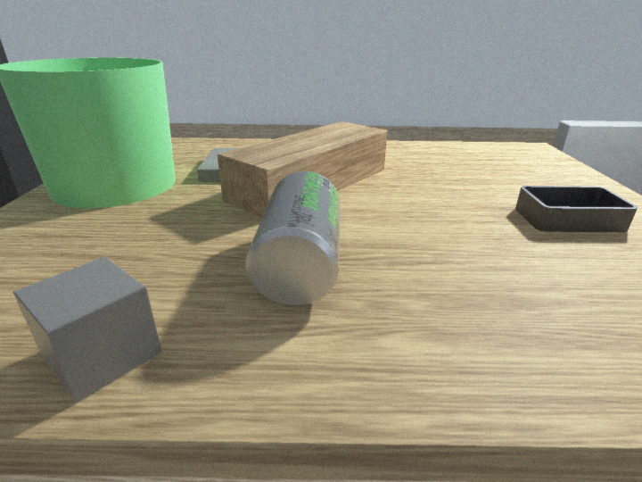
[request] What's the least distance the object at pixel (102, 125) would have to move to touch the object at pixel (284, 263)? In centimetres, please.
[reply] 18 centimeters
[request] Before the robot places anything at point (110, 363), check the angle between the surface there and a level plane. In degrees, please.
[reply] 90°
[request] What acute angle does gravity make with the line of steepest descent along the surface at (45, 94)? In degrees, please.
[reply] 3°
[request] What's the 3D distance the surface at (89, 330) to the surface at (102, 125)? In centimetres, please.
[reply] 27 centimeters
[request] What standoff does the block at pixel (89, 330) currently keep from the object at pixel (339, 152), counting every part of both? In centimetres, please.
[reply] 18 centimeters
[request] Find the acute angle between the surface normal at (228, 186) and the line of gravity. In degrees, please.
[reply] 90°
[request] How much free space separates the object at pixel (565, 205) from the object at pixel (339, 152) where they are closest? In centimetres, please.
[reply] 19 centimeters
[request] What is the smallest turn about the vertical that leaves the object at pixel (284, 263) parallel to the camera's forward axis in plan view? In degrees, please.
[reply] 3°
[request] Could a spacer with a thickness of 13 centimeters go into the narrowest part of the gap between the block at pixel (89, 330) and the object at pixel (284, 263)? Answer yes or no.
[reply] No
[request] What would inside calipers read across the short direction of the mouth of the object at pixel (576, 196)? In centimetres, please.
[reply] 5 centimeters
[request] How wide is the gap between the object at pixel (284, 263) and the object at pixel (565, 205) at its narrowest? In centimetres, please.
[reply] 21 centimeters
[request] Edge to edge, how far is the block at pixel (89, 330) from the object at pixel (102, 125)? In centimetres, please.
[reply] 21 centimeters
